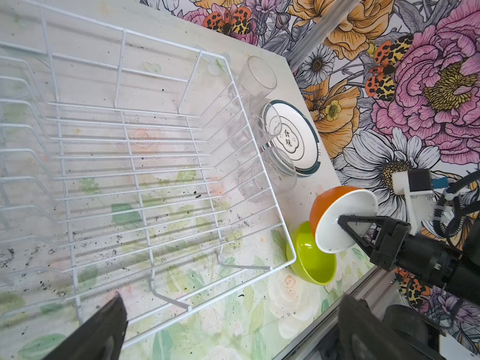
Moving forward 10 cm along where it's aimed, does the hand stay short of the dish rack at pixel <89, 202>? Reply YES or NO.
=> YES
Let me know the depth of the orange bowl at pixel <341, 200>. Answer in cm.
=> approx. 34.6 cm
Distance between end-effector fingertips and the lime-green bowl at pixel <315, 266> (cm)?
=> approx. 40.0 cm
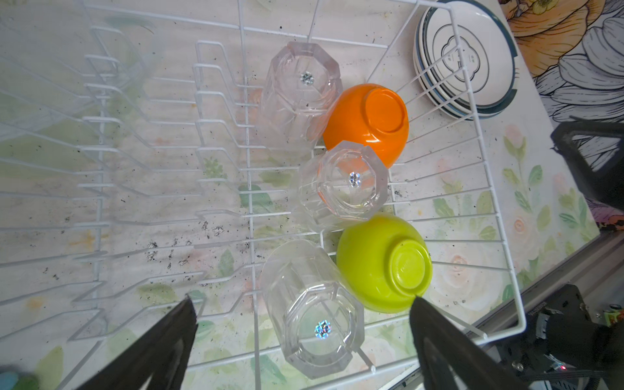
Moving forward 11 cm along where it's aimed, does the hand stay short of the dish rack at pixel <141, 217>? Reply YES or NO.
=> YES
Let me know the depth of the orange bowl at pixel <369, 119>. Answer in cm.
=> approx. 24.1 cm
